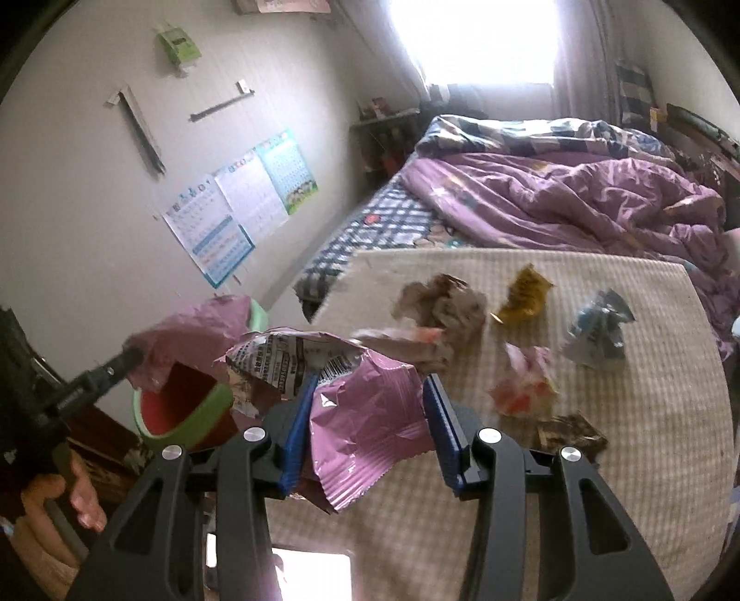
What depth does the camera see the grey crumpled wrapper at (440, 304) at? [cm] Use a full sentence.
Answer: Measured from the camera, the grey crumpled wrapper at (440, 304) is 26.6 cm away.
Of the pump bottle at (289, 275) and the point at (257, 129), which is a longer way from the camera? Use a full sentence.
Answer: The camera can't see the pump bottle from here.
Locate the bin and estimate the distance from the camera (cm).
Answer: (212, 402), 22.9 cm
